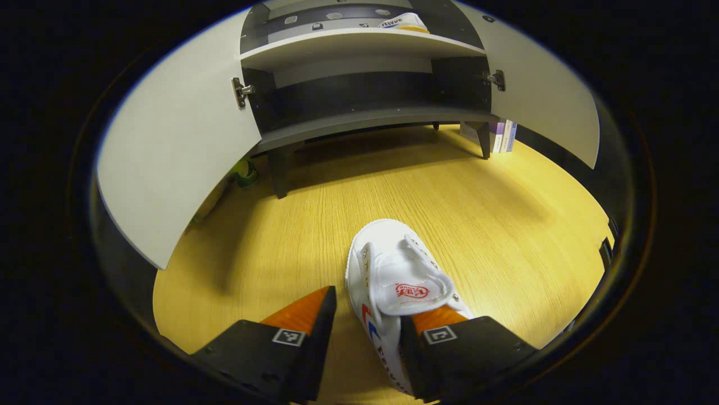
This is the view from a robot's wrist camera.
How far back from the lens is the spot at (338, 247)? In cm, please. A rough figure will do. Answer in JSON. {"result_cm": 22}
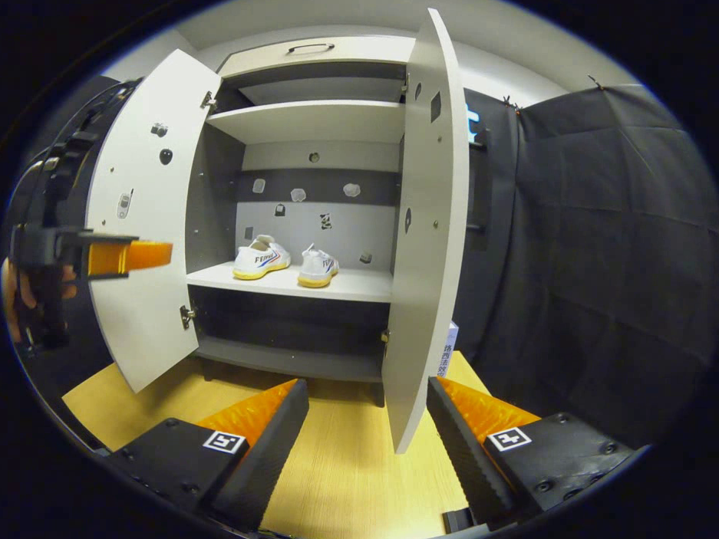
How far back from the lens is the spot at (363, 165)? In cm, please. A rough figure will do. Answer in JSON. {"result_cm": 66}
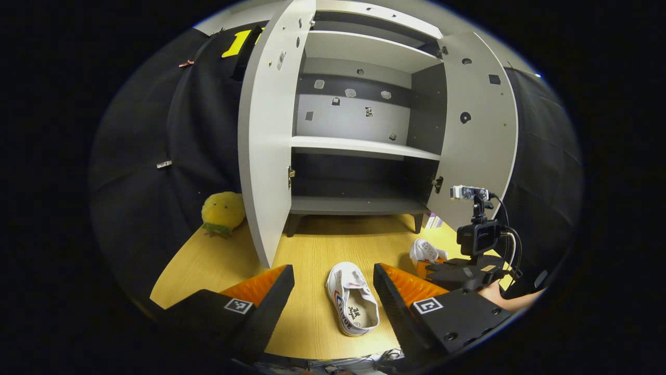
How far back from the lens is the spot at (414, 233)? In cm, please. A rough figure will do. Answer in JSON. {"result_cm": 55}
